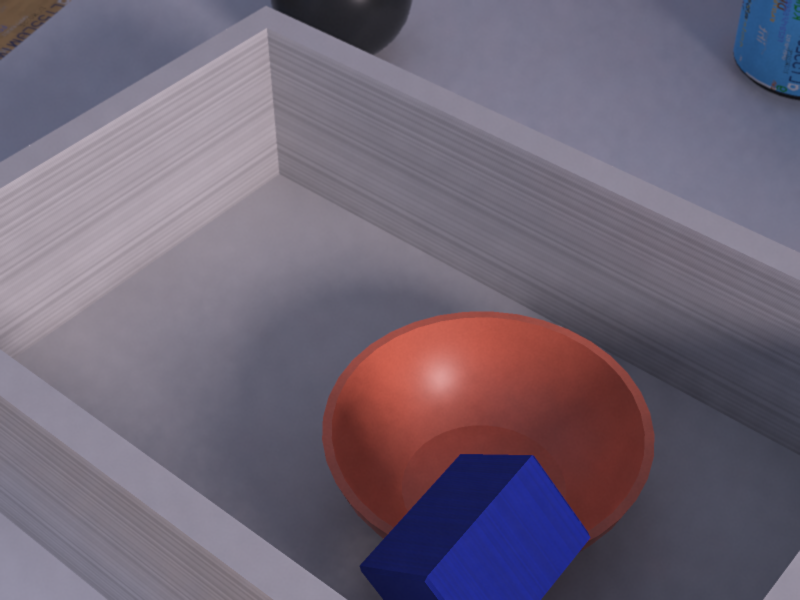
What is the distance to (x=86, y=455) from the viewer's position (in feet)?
1.20

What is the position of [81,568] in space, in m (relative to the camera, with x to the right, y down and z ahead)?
(-0.100, 0.084, 0.420)

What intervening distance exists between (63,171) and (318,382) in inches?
4.60

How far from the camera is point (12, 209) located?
458 millimetres

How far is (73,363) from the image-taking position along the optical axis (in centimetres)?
49.0

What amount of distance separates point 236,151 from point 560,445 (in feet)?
0.61

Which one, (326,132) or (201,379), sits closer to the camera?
(201,379)

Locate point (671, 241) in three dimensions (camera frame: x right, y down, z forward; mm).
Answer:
(90, -19, 441)

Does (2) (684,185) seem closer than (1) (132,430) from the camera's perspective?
No

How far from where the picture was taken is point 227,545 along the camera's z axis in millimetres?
343

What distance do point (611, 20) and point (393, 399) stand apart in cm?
29.2

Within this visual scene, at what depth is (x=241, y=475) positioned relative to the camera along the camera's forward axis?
45.2 centimetres

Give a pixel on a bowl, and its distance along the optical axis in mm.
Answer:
(486, 408), 463 mm

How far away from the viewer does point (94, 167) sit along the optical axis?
1.577 ft

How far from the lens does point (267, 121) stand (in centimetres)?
54.8

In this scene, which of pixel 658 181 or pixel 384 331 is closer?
pixel 384 331

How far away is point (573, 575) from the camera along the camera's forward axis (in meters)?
0.42

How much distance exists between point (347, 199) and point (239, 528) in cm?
22.6
